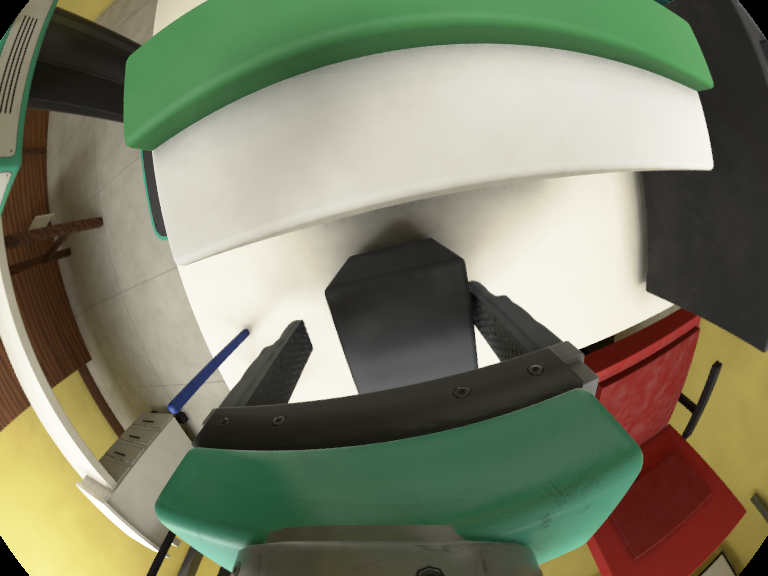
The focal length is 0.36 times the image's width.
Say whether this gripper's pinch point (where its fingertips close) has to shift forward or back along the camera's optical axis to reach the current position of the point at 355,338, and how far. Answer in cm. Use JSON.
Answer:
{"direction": "back", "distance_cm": 3.9}

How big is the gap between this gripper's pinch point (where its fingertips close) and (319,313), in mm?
88

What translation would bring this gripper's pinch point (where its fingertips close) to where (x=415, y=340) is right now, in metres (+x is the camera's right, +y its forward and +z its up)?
(0.016, -0.039, -0.008)

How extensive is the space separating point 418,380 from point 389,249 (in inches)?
4.07

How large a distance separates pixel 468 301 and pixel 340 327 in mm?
69

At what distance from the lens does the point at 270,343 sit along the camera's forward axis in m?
0.258

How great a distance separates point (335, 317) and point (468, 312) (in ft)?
0.230

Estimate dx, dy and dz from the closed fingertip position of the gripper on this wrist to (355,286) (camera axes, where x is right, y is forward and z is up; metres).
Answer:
(-0.015, -0.047, 0.021)

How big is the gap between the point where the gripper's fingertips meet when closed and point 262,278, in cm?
13.0

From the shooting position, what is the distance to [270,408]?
0.074 metres

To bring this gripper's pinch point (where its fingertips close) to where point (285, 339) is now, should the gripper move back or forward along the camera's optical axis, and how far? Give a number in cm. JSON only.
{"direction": "back", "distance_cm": 2.9}

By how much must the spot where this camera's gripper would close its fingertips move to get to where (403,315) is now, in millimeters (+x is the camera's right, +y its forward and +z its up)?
(9, -43, 6)

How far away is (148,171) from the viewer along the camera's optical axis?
0.645 metres

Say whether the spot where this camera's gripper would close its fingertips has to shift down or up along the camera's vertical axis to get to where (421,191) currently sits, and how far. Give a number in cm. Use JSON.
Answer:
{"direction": "up", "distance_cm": 4.2}

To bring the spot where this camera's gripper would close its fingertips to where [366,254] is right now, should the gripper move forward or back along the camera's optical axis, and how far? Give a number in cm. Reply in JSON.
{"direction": "forward", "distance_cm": 3.1}

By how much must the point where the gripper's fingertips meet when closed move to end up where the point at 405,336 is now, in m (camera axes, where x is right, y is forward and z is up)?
(0.011, -0.040, -0.006)

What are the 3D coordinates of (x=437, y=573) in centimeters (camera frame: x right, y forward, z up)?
(0.7, 2.1, -3.6)

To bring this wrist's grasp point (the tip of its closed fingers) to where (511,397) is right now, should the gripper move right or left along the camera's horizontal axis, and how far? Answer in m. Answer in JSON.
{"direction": "right", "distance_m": 0.029}

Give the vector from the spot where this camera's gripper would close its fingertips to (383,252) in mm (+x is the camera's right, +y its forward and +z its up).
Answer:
(-1, 20, 47)

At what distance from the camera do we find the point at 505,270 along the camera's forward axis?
236 millimetres
